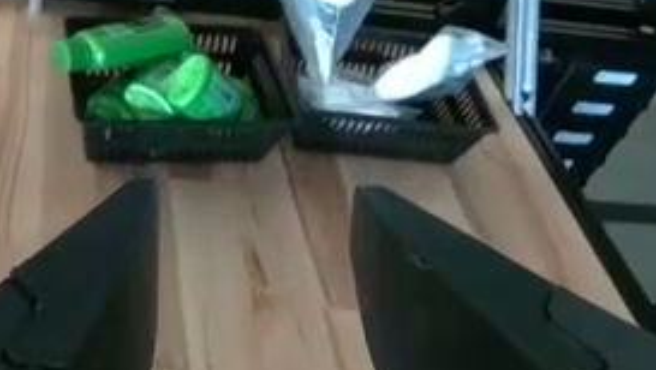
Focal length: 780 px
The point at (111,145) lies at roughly 20.1 inches from the camera.
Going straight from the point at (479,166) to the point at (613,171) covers 70.0 inches.
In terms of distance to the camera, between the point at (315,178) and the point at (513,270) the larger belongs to the point at (315,178).
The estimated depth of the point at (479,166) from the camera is 25.8 inches.
